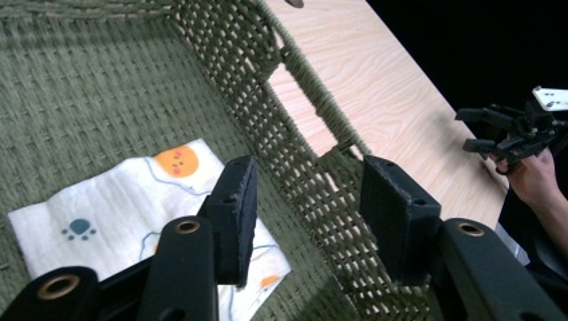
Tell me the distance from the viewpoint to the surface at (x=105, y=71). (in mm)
260
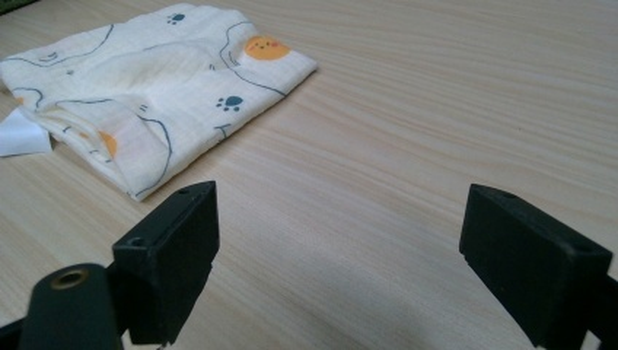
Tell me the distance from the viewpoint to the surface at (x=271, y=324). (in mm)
124
